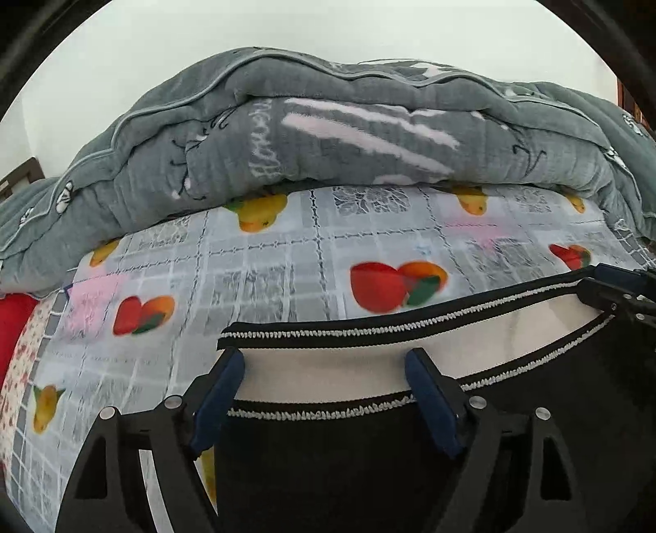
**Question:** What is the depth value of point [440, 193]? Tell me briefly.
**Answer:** Around 25.3 cm.

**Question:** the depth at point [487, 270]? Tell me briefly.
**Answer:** Its depth is about 19.4 cm.

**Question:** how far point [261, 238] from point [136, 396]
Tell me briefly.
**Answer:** They're about 18.0 cm apart.

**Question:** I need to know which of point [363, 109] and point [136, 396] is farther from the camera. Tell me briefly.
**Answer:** My answer is point [363, 109].

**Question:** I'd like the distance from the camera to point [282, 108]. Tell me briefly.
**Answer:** About 20.4 cm.

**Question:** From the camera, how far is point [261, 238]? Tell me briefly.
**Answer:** Depth: 23.6 cm.

